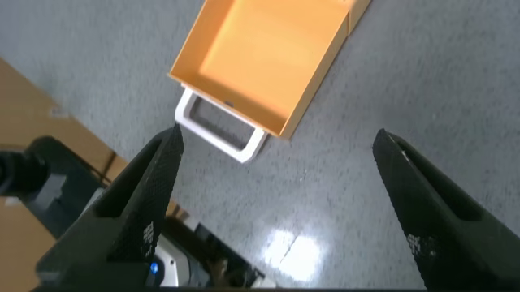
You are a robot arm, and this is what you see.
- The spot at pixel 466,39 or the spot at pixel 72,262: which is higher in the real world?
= spot at pixel 72,262
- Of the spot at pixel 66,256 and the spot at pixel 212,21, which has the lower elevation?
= spot at pixel 212,21
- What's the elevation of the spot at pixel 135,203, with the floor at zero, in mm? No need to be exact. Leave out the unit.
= 311
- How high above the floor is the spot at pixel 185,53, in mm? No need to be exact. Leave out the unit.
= 48
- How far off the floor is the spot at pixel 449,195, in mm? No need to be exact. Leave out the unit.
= 277
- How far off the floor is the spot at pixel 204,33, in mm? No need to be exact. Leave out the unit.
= 35
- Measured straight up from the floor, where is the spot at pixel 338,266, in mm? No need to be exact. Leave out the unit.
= 0
